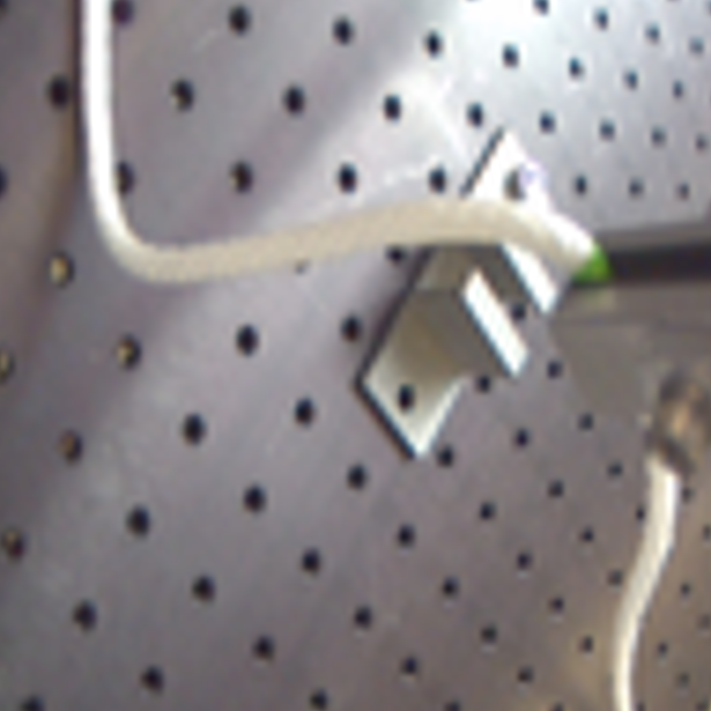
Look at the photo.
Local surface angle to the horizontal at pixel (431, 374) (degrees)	1
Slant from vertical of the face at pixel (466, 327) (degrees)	4
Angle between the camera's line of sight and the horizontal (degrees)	59
